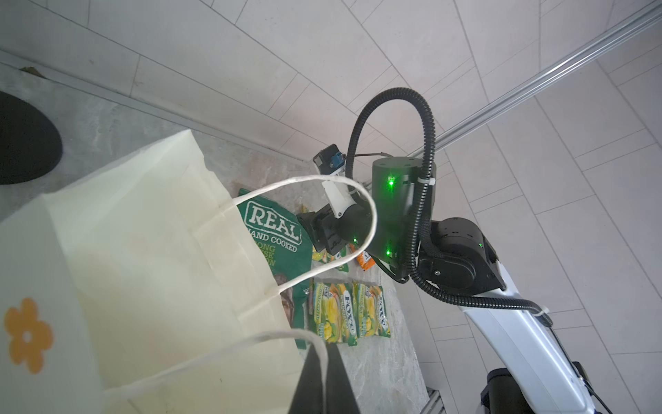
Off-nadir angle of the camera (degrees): 56 deg
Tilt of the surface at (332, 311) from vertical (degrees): 88 deg
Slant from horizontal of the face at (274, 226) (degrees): 2 deg
